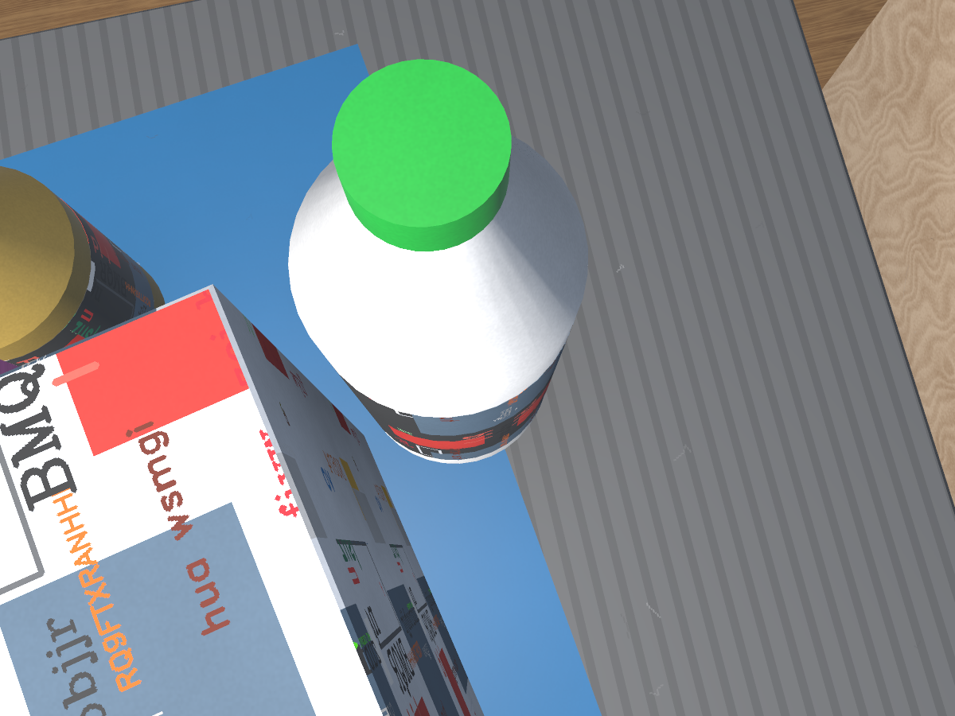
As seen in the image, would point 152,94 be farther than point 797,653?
Yes

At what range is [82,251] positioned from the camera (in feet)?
0.950

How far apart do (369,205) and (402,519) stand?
213 mm

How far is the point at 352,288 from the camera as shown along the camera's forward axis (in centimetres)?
19.4

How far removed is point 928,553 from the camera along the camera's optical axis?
0.349 meters

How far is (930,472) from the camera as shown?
1.163ft

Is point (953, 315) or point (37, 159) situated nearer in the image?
point (37, 159)

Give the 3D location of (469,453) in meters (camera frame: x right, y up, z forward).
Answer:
(-0.003, -0.032, 0.322)

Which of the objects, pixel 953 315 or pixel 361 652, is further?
pixel 953 315

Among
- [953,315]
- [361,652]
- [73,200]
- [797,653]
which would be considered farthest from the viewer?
[953,315]

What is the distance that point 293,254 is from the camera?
0.714 feet

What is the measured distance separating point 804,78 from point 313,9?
0.663 feet

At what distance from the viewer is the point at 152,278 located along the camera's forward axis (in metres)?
0.368

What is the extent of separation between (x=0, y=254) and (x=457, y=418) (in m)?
0.137

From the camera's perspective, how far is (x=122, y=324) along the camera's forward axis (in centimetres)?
15.4

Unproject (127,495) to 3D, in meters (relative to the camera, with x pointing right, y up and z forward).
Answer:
(-0.054, -0.021, 0.148)

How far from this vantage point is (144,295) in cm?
34.3

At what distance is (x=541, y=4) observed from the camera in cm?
39.4

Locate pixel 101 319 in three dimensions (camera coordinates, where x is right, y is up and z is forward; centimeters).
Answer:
(-12.2, 1.3, 30.9)

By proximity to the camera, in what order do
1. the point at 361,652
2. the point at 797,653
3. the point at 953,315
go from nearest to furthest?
the point at 361,652
the point at 797,653
the point at 953,315

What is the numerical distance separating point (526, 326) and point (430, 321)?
23mm

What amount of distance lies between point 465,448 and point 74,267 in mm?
130

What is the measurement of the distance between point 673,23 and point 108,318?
0.818 ft
